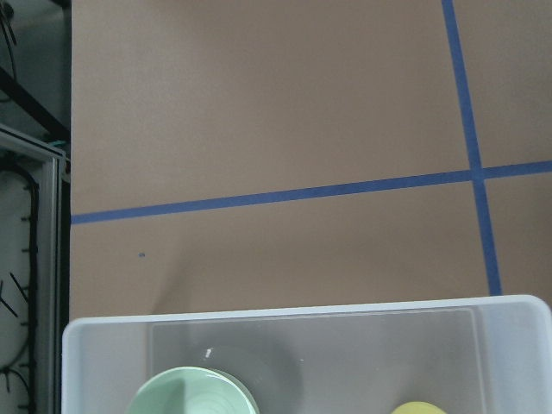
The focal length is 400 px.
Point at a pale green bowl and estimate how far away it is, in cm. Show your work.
Pixel: (185, 390)
Opposite edges: (138, 390), (247, 390)
Size in the image = 247 - 138 = 109 px
Physical size ≈ 9.0 cm
Depth = focal length · physical size / size in the image = 400 · 9.0 / 109 = 33.0 cm
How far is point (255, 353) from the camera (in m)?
0.361
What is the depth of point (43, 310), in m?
1.188
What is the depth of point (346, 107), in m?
0.384
